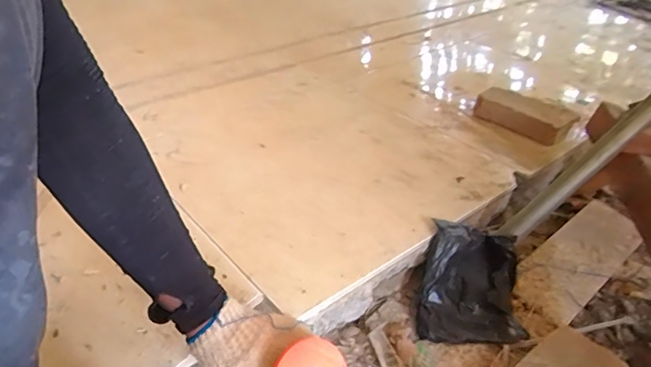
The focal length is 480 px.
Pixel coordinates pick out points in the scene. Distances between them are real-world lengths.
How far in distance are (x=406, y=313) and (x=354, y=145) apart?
334 mm

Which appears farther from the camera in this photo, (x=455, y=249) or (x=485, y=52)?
(x=485, y=52)

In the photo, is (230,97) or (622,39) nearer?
(230,97)

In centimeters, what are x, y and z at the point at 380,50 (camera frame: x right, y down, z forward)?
(15.2, -36.4, 133.2)

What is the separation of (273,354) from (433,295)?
320 millimetres

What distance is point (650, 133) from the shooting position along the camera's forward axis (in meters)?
0.631

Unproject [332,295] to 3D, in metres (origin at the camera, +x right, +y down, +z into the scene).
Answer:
(0.008, 0.134, 0.579)

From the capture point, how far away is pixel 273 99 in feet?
3.481

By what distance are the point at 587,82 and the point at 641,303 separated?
66.6 cm

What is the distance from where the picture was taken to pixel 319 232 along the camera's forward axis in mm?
684

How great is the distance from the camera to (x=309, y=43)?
1.351 meters

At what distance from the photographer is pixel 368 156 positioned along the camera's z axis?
85.1cm

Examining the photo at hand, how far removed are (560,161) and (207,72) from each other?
2.717ft

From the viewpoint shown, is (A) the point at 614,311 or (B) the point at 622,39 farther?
(B) the point at 622,39

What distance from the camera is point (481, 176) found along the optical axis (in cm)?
80.0

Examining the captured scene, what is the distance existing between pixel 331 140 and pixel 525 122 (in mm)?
365

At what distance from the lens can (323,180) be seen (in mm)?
793

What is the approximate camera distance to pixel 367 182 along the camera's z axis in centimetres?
78.4

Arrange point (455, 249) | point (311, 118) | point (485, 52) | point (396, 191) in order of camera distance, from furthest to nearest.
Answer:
point (485, 52) > point (311, 118) > point (396, 191) > point (455, 249)

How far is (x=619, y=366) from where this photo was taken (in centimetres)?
55.4

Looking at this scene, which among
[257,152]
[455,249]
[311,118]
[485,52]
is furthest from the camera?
[485,52]

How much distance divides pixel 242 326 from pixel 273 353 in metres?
0.036

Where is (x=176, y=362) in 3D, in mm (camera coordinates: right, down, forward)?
(-155, 186, 503)
